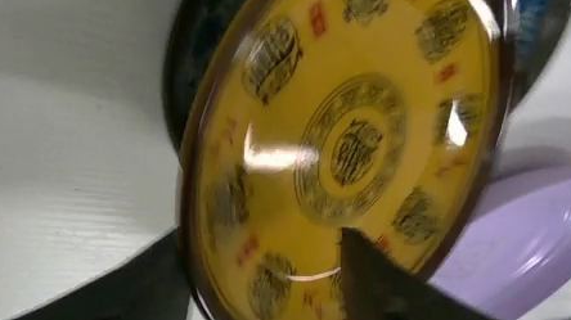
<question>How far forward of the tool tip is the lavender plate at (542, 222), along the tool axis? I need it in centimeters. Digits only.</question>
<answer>11</answer>
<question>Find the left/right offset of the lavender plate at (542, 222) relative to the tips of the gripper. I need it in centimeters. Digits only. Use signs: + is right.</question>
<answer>+18</answer>
